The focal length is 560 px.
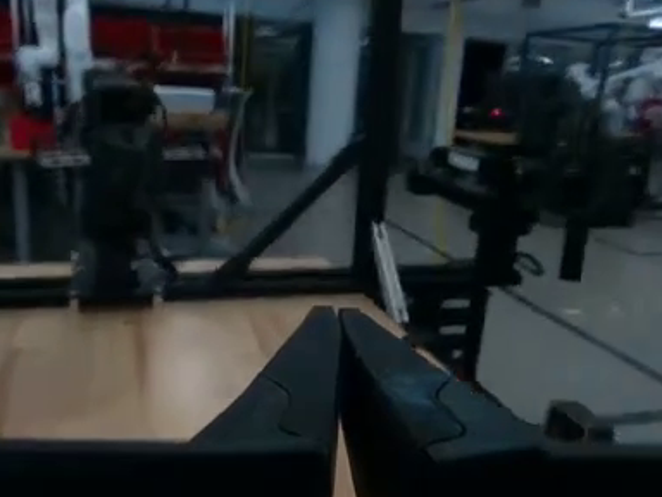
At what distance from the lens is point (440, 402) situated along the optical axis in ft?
0.23

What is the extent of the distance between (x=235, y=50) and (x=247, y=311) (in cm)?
428.3

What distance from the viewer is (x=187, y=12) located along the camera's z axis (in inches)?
178.29

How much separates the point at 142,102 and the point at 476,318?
62.0 cm

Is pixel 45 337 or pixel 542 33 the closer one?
pixel 45 337

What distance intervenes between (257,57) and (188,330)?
4.66m

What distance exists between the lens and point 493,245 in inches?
36.82

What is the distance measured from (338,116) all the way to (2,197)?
3042 mm

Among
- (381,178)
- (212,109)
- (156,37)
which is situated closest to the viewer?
(381,178)

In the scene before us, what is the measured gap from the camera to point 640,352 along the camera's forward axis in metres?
2.80

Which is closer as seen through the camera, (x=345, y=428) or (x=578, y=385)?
(x=345, y=428)

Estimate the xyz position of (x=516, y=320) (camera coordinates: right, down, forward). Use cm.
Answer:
(100.2, 38.9, 311.0)

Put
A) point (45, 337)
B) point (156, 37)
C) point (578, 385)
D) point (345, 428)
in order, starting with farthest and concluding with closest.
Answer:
point (156, 37) > point (578, 385) > point (45, 337) > point (345, 428)

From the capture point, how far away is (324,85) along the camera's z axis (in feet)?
17.10

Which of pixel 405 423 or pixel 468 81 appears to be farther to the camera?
pixel 468 81

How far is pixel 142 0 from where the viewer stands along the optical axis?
445.5 cm

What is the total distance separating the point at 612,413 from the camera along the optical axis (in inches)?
88.54

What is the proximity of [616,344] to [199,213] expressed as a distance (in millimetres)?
2362

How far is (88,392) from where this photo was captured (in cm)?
53.1

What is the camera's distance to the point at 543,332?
2.98 m

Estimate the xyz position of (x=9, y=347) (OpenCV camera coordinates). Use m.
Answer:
(-0.360, 0.111, 0.601)

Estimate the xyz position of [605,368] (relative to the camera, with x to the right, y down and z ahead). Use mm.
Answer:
(1251, 547, 2630)

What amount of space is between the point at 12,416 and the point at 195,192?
2913 mm
